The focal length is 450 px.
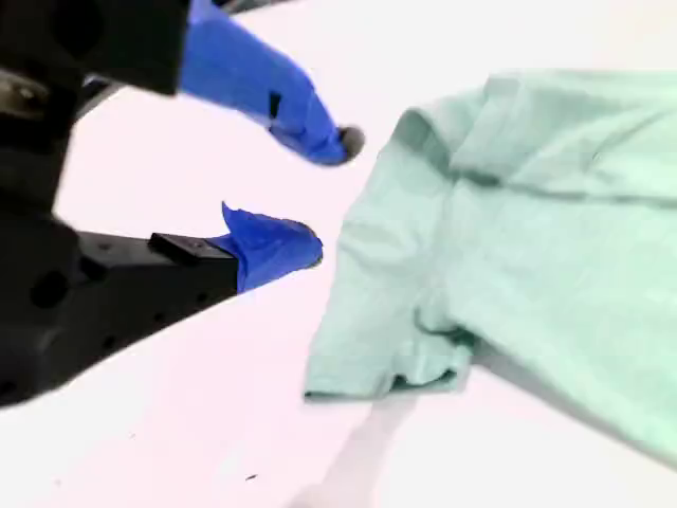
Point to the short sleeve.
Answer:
(385, 359)

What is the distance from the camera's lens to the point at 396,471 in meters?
0.142

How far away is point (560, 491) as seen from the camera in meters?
0.120

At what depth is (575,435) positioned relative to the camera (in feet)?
0.415

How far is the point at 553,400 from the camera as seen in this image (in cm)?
13.5

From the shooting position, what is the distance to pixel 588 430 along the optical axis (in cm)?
12.6

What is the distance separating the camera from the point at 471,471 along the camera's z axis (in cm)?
13.2

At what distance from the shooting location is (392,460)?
144 millimetres

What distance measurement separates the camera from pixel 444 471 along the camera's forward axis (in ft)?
0.444
